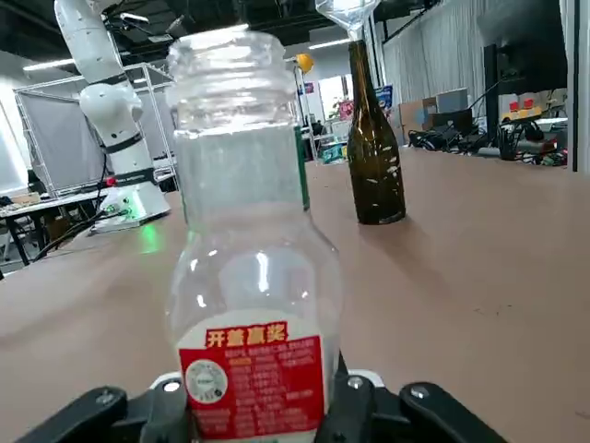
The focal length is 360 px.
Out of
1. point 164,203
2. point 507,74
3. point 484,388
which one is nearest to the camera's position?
point 484,388

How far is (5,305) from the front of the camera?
1.945 ft

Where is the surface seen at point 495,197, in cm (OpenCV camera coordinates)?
(35.0, -4.6, 62.3)

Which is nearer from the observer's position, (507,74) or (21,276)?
(21,276)

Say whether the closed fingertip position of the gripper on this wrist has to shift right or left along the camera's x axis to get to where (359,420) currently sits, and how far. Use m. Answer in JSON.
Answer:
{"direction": "right", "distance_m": 0.023}

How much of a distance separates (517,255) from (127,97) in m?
1.02

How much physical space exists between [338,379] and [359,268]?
35.3 centimetres

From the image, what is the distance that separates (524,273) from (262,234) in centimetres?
35.5

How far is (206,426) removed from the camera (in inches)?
3.83

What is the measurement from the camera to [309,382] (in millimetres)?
98

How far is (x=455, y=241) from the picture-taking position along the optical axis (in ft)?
1.55

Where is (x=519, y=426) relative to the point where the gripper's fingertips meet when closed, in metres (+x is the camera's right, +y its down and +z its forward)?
(0.136, 0.062, 0.047)

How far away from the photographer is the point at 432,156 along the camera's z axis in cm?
119.1

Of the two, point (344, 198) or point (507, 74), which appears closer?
point (344, 198)

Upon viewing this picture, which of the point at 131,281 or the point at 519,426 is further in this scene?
the point at 131,281

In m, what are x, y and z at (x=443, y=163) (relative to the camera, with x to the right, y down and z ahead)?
(0.423, -0.170, 1.018)

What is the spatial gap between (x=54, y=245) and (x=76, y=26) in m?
0.57

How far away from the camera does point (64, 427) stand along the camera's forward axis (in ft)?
0.29

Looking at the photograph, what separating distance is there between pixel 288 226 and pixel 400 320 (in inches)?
10.03

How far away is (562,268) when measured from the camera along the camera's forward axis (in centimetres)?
35.6

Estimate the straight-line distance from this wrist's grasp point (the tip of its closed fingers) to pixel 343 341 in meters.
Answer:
0.17

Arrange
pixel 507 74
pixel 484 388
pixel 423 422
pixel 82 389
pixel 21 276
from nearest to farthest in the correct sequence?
pixel 423 422, pixel 484 388, pixel 82 389, pixel 21 276, pixel 507 74

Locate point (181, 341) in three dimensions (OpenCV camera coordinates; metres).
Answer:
(-0.032, 0.032, 0.098)

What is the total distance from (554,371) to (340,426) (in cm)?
22.9

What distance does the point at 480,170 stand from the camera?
0.84m

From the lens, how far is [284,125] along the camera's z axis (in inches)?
4.25

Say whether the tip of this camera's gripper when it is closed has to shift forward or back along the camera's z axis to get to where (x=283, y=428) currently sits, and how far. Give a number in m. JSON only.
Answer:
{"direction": "back", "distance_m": 0.057}
